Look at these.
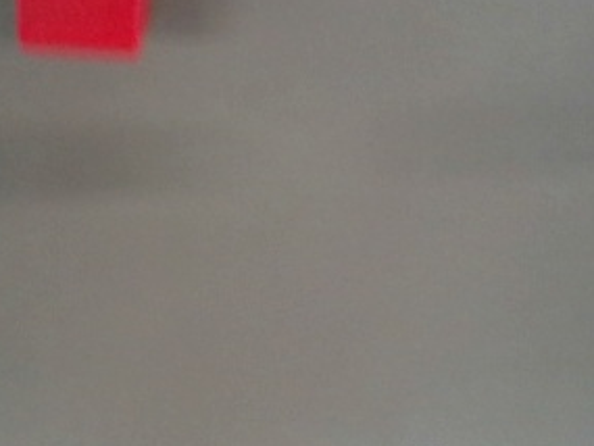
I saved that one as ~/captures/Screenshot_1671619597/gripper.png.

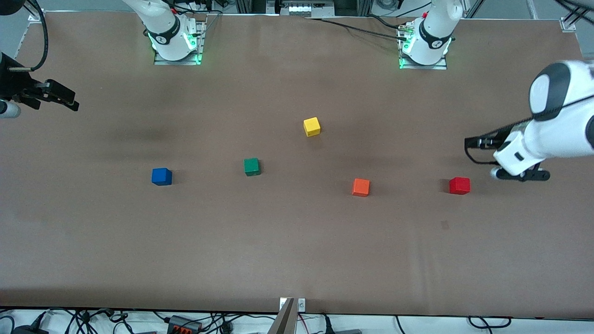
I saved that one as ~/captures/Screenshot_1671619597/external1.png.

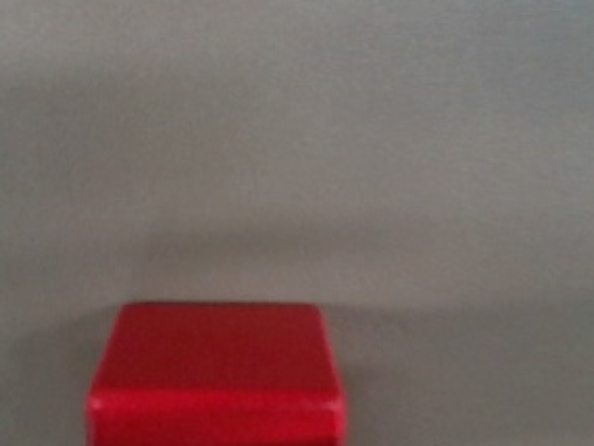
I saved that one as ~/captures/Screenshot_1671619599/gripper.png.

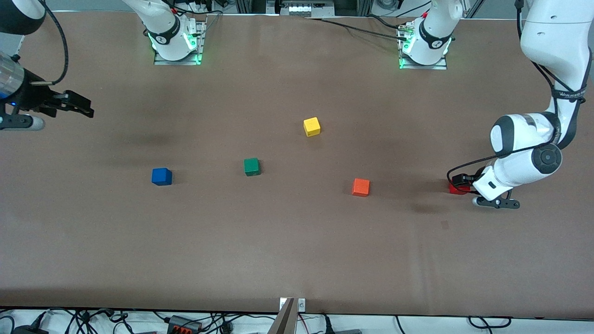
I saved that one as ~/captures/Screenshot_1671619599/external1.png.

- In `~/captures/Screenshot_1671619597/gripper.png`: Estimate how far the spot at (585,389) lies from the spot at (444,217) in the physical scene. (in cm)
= 14
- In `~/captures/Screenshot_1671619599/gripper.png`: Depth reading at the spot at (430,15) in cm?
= 18
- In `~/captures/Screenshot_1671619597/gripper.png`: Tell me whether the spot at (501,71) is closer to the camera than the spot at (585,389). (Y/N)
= Y
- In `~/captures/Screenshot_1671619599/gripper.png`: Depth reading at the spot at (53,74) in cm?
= 18
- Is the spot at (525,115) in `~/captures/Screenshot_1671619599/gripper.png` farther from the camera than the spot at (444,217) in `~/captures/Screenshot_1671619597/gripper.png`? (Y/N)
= N
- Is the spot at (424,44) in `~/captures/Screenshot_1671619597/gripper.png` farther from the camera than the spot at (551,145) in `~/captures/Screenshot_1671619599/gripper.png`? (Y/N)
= Y
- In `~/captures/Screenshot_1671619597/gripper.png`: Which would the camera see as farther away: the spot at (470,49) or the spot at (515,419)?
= spot at (515,419)
